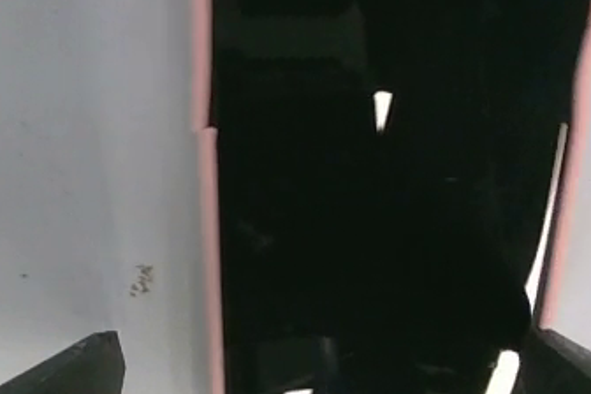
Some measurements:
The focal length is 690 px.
To move the pink phone located at x=389, y=23 farther from the middle of the picture, which way would it have to go, right or left?
right
If you faced the camera, which of your ears, left or right, would be nearer to the pink phone located at x=389, y=23?
left
